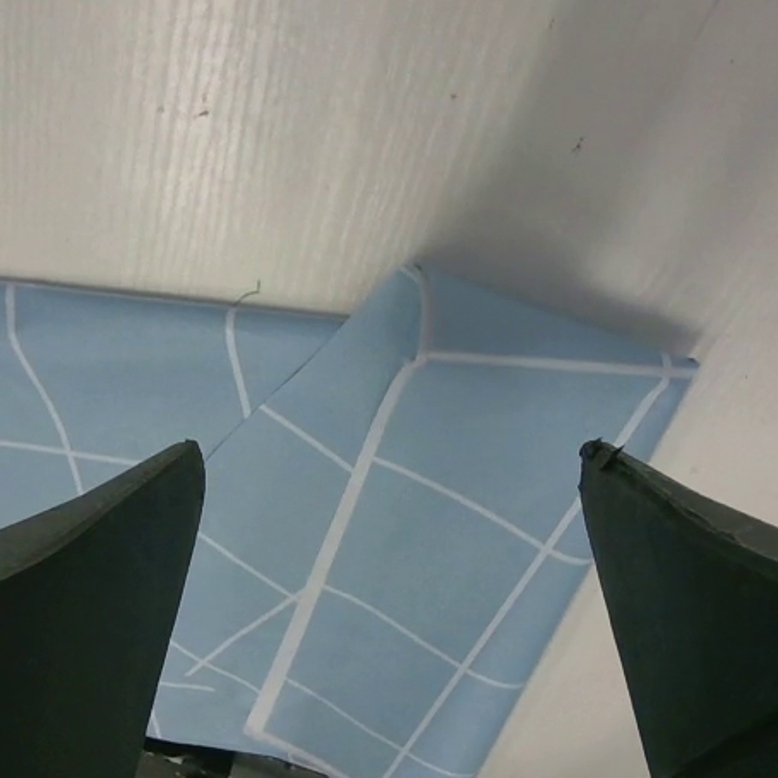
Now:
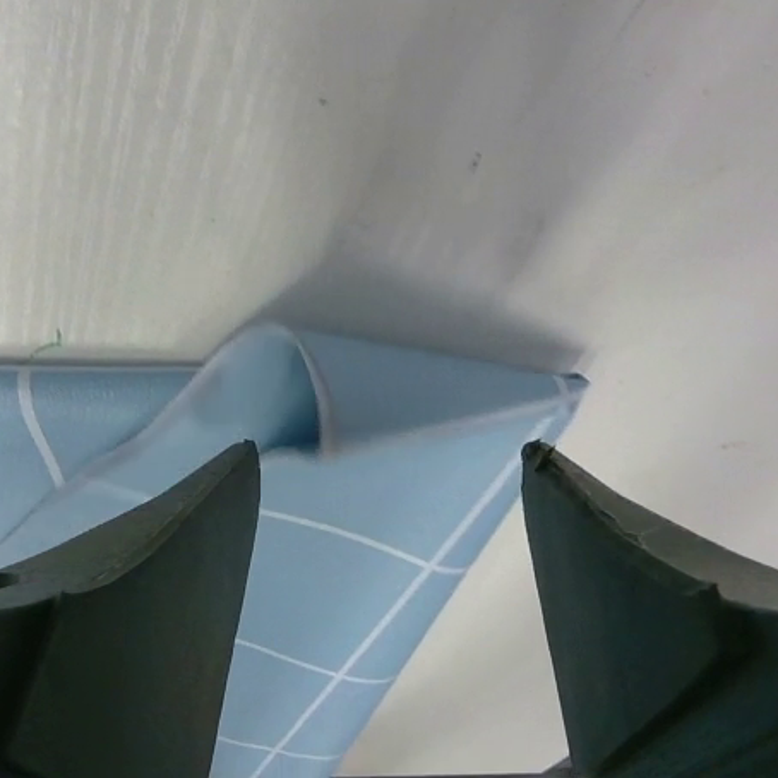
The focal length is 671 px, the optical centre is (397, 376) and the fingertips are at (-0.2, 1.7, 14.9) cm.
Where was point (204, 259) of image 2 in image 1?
[363, 226]
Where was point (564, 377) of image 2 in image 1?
[673, 356]
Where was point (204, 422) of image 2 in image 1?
[352, 364]
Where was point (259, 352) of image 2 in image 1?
[392, 293]
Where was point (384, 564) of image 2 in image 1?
[500, 539]
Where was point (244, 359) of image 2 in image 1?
[380, 300]
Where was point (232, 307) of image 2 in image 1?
[381, 267]
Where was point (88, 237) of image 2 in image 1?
[283, 206]
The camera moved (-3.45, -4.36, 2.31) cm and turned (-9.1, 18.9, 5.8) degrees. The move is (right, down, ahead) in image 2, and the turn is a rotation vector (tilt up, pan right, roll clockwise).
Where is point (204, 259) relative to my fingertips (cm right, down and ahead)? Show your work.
In image 1: (363, 226)
Lens distortion: small
Corrected for the turn = (363, 226) rotated by (9.1, -18.9, -5.8) degrees = (96, 108)
Parallax in y = 108 - 259 = -151 px
Pixels from centre = 108 - 376 = -268 px
Depth = (focal length * move down - pixels from centre * move ahead) / parallax = (671 * (-4.36) - (-268) * 2.31) / (-151) = (-2925.56 - (-619.08)) / (-151) = -2306.48 / (-151) = 15.3 cm
Right of the camera = (x - centre x) * depth / focal length = (204 - 397) * 15.3 / 671 = -4.4 cm
Down from the camera = (y - centre y) * depth / focal length = (259 - 376) * 15.3 / 671 = -2.7 cm
Offset = (right, down, depth) - fingertips = (-4.4, -2.7, 15.3) - (-0.2, 1.7, 14.9) = (-4.2, -4.4, 0.4) cm
Between the fingers? no
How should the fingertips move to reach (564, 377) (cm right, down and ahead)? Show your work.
In image 1: (673, 356)
Lens distortion: small
Corrected for the turn = (673, 356) rotated by (9.1, -18.9, -5.8) degrees = (432, 237)
Parallax in y = 237 - 377 = -140 px
Pixels from centre = 237 - 376 = -139 px
Depth = (focal length * move down - pixels from centre * move ahead) / parallax = (671 * (-4.36) - (-139) * 2.31) / (-140) = (-2925.56 - (-321.09)) / (-140) = -2604.47 / (-140) = 18.6 cm
Right of the camera = (x - centre x) * depth / focal length = (564 - 397) * 18.6 / 671 = 4.6 cm
Down from the camera = (y - centre y) * depth / focal length = (377 - 376) * 18.6 / 671 = 0.0 cm
Offset = (right, down, depth) - fingertips = (4.6, 0.0, 18.6) - (-0.2, 1.7, 14.9) = (4.8, -1.7, 3.7) cm
Between the fingers? no
